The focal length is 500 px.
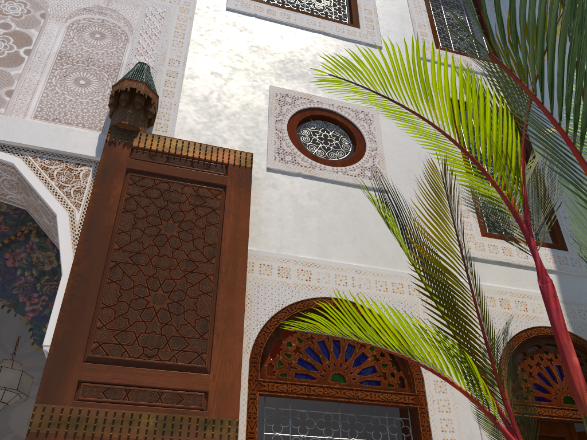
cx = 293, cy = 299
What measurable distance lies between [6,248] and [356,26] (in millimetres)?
2246

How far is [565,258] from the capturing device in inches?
93.1

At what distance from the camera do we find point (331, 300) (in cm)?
191

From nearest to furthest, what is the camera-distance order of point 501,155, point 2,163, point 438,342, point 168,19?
point 438,342
point 501,155
point 2,163
point 168,19

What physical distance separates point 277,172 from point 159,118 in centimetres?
55

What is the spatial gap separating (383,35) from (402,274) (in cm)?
170

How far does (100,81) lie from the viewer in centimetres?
217

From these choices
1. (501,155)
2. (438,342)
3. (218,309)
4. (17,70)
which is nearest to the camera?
(438,342)

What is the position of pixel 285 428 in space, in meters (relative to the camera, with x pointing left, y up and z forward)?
(0.07, -1.03, 4.01)

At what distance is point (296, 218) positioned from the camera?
6.79ft

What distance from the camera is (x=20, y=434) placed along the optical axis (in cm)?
350

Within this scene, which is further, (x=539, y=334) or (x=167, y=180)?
(x=539, y=334)

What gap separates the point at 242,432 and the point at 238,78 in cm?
171

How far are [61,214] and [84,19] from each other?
1151 mm

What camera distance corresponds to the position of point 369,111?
100 inches

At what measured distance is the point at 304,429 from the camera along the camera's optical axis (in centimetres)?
404

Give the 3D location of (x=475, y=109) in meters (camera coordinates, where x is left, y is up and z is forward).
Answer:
(-0.54, 0.57, 1.50)

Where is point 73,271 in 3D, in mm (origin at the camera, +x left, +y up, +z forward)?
(712, 90, 1621)

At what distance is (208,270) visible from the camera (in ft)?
5.77

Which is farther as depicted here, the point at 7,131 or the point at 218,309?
the point at 7,131

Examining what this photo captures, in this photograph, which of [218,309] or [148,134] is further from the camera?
[148,134]

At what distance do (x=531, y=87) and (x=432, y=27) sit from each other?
0.72 m

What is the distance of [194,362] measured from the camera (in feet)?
5.17
